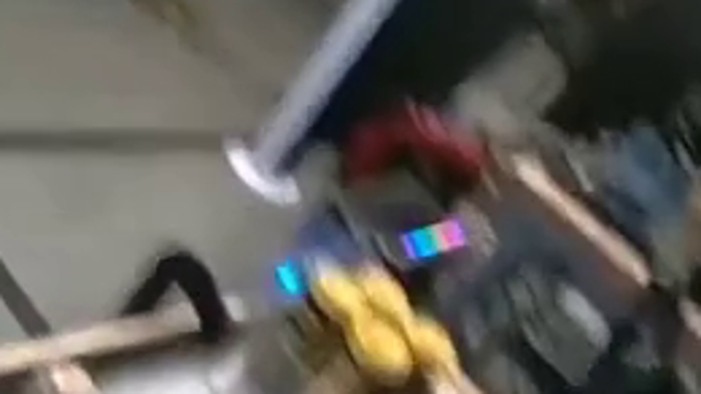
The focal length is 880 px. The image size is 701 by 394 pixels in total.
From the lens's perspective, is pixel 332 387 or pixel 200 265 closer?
pixel 332 387

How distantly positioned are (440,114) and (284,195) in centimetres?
80.9

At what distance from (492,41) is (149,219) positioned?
5.540ft

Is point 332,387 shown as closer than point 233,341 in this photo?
Yes

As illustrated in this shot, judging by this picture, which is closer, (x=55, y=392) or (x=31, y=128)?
(x=55, y=392)

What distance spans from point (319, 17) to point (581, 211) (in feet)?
12.474

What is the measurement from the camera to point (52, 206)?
2.318 metres

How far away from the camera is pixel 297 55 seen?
473.6 cm

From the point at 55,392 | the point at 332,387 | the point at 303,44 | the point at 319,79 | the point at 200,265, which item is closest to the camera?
the point at 55,392

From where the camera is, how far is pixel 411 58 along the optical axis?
3.565 m

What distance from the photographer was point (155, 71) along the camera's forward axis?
3480 millimetres

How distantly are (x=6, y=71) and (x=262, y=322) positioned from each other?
7.687 ft

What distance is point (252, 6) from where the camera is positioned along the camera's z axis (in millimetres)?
4952

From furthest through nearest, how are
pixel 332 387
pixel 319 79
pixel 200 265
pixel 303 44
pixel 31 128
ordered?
1. pixel 303 44
2. pixel 319 79
3. pixel 31 128
4. pixel 200 265
5. pixel 332 387

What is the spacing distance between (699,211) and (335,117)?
5.161 feet

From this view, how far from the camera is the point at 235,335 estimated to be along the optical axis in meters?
0.738

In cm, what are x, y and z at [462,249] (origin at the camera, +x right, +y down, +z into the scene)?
(26.1, 13.2, 221.4)

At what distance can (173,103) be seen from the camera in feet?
10.979

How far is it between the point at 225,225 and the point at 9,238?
0.866 meters

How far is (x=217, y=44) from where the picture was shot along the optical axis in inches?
163.56

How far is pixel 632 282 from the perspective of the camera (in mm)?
1735

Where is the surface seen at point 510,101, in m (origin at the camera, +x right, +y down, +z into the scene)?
(0.700, -0.423, 4.251)

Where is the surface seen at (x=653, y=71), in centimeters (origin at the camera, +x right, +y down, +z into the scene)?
(119.7, -49.3, 390.6)
